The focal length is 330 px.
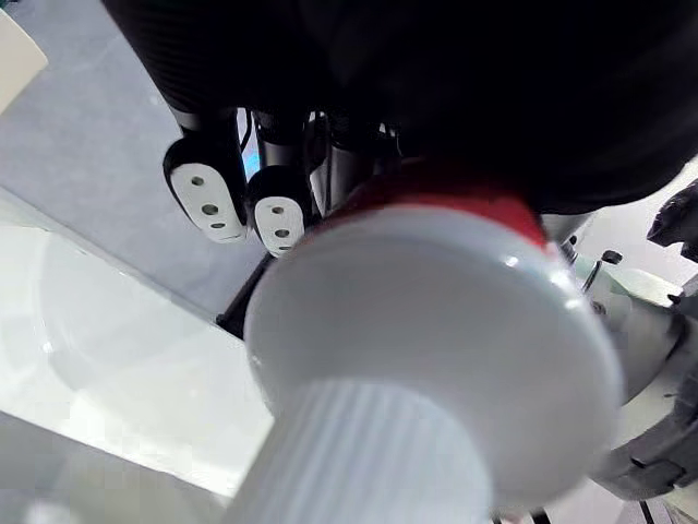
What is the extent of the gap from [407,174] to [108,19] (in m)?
0.517

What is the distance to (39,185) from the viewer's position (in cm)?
36.0

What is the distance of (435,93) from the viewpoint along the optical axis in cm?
5.8

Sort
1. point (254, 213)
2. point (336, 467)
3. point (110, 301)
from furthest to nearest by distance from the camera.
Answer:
point (110, 301)
point (254, 213)
point (336, 467)

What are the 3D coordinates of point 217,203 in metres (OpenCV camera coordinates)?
(-0.045, -0.022, 0.105)

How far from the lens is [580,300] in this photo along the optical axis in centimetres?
3.5

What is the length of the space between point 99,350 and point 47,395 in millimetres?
53

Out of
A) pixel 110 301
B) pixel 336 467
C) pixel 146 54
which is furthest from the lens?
pixel 110 301

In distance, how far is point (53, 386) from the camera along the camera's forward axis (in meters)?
0.246

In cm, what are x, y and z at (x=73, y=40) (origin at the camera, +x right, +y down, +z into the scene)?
(-32.0, -26.3, 36.5)

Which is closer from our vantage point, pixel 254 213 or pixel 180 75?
pixel 180 75

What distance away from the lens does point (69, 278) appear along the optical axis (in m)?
0.291

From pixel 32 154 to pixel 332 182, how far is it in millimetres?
439

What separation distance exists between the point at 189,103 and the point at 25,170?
0.436 metres

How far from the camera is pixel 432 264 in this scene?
3.4 centimetres

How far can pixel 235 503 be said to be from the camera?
0.114 ft

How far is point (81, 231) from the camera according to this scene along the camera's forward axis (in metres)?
0.381

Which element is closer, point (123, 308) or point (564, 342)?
point (564, 342)

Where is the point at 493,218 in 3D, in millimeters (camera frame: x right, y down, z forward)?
(16, -6, 38)

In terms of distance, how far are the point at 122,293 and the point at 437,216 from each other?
379mm

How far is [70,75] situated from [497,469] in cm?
53.1

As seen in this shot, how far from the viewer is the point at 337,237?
1.42 inches

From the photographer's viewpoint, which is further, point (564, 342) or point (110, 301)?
point (110, 301)
